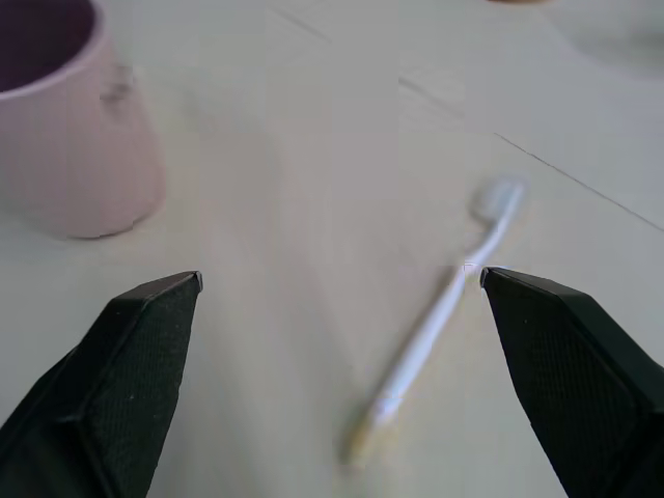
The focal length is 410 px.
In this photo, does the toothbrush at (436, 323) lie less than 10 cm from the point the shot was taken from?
no
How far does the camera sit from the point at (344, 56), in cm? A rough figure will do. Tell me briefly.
The point at (344, 56) is at a depth of 31 cm.
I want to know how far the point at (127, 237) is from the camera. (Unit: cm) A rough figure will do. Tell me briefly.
In camera coordinates, the point at (127, 237) has a depth of 22 cm.
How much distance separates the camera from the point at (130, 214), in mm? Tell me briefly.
From the viewpoint of this photo, the point at (130, 214) is 209 mm away.
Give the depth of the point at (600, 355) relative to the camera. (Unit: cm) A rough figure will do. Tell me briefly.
The point at (600, 355) sits 6 cm from the camera.
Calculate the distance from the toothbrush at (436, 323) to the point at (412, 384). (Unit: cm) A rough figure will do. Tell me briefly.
From the toothbrush at (436, 323) to the point at (412, 384) it is 3 cm.
